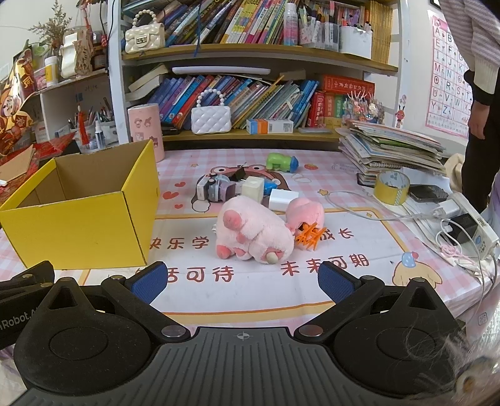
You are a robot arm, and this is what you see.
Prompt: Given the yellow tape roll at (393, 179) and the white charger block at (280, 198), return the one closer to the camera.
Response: The white charger block

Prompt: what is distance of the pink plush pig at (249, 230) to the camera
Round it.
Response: 27 cm

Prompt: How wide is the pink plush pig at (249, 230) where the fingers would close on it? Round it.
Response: 7 cm

